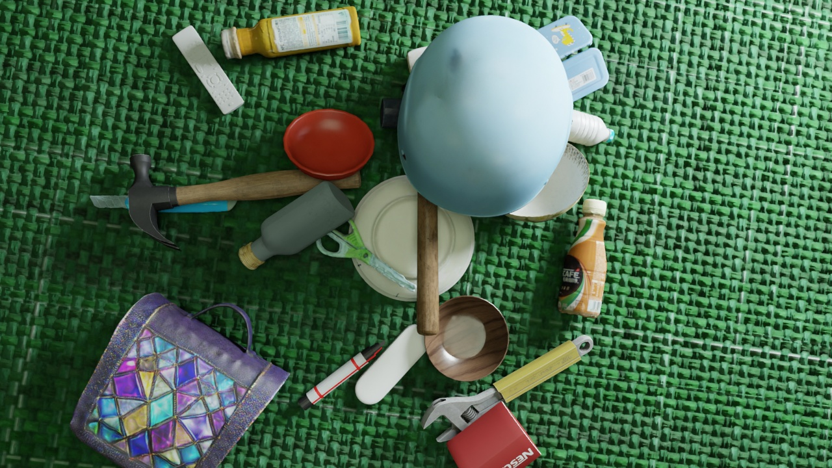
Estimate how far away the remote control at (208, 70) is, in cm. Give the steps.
Opposite edges: (181, 30), (235, 109)
Actual size across the view ≈ 13.5 cm
Size in the image = √((235 - 181)² + (109 - 30)²) = 96 px
Focal length ≈ 600 px
Depth = focal length × actual size / size in the image = 600 × 13.5 / 96 = 84.4 cm
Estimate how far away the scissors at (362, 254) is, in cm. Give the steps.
Opposite edges: (315, 241), (415, 284)
Actual size across the view ≈ 14.7 cm
Size in the image = √((415 - 315)² + (284 - 241)²) = 109 px
Depth = focal length × actual size / size in the image = 600 × 14.7 / 109 = 80.9 cm
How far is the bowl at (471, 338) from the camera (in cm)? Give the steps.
Opposite edges: (466, 295), (466, 381)
Actual size across the view ≈ 12.2 cm
Size in the image = 381 - 295 = 86 px
Depth = focal length × actual size / size in the image = 600 × 12.2 / 86 = 85.1 cm
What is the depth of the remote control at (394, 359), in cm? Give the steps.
Opposite edges: (420, 334), (359, 400)
Actual size across the view ≈ 12.8 cm
Size in the image = √((420 - 359)² + (400 - 334)²) = 90 px
Depth = focal length × actual size / size in the image = 600 × 12.8 / 90 = 85.3 cm
